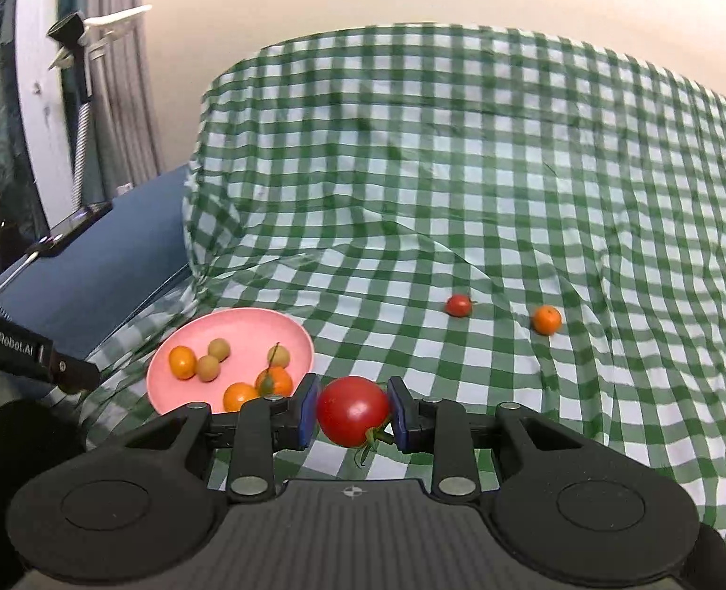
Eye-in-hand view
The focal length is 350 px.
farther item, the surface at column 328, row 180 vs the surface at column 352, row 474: The surface at column 328, row 180
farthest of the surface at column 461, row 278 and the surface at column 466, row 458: The surface at column 461, row 278
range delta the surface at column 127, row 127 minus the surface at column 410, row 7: 0.18 meters
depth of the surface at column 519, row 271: 0.52 meters
